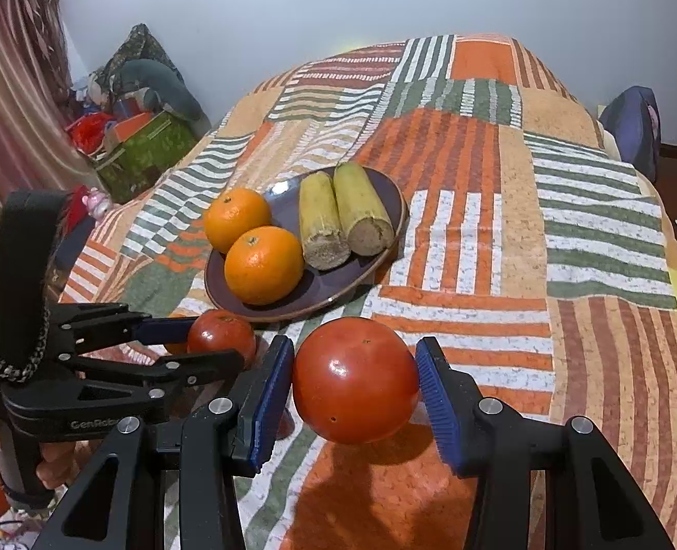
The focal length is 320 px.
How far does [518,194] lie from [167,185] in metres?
0.487

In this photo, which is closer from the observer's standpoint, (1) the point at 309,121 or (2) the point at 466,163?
(2) the point at 466,163

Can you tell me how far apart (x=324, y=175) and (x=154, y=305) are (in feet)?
0.740

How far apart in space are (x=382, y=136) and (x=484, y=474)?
37.2cm

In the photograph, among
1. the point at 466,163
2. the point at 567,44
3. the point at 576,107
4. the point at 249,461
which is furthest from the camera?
the point at 567,44

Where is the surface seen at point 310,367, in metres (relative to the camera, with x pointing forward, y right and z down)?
(0.105, -0.010, 0.031)

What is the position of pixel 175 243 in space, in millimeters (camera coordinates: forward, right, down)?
(374, -211, -40)

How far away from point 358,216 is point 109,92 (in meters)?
1.843

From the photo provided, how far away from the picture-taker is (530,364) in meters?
0.145

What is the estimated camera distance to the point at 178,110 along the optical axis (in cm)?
134.7

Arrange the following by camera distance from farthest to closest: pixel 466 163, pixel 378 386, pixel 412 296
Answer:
pixel 466 163
pixel 412 296
pixel 378 386

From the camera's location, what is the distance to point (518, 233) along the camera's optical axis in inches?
7.98

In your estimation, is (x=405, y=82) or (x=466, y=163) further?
(x=405, y=82)

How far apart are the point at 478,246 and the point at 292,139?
13.38 inches

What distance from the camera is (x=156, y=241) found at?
1.228ft

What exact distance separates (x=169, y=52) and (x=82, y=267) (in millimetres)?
1473

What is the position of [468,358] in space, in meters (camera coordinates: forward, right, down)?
(0.161, 0.071, 0.046)

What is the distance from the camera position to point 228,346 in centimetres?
18.7

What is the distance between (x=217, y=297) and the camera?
260mm

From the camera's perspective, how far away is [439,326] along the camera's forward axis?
19.1 cm

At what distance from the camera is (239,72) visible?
49.86 inches

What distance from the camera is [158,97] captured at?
1260mm

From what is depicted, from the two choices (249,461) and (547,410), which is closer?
(249,461)
